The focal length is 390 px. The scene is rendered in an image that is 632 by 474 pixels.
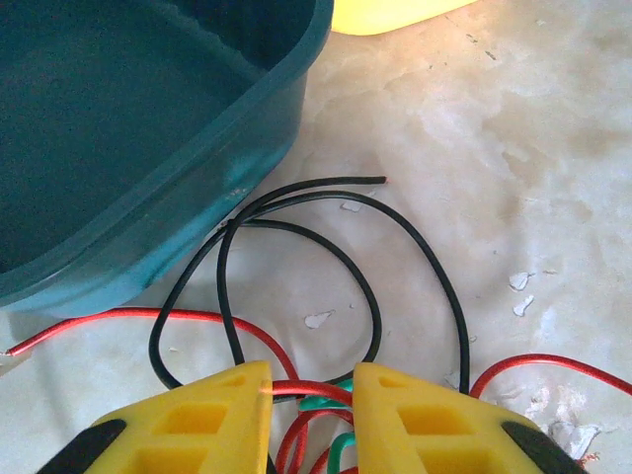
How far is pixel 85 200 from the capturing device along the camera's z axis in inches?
6.30

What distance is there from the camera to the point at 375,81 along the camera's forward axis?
0.190 metres

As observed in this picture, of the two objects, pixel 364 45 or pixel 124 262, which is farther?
pixel 364 45

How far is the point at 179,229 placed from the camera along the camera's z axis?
12.5 cm

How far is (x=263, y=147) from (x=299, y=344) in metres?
0.072

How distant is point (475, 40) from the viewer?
203 millimetres

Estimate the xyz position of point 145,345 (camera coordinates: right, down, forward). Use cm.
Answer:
(-6.0, 3.8, 14.1)

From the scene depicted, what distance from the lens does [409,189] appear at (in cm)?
16.8

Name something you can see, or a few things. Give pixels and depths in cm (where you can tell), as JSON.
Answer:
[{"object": "table", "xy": [513, 148], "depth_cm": 17.7}, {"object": "teal bin", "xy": [148, 148], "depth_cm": 17.0}, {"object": "red cable", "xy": [178, 315]}, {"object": "green cable", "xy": [321, 403]}]

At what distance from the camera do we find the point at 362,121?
0.594ft

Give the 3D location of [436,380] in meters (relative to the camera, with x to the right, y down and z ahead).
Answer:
(0.046, 0.050, 0.139)

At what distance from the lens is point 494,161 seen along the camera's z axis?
17.5 centimetres

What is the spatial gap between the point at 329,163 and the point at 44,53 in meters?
0.151

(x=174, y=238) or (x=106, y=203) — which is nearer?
(x=174, y=238)

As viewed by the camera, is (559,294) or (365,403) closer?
(365,403)

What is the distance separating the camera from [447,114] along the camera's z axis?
0.184 m

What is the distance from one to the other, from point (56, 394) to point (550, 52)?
27.1 cm

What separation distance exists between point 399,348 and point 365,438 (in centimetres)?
6.9
